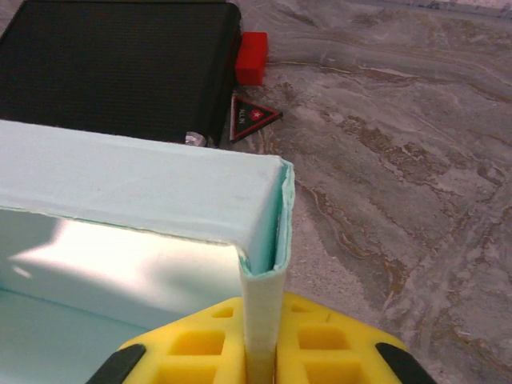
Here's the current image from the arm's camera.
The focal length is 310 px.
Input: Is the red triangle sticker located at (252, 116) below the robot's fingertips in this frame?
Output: no
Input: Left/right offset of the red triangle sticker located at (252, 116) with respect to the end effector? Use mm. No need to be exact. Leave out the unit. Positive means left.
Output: 5
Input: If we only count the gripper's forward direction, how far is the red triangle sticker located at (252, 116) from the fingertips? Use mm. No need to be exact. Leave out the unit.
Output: 300
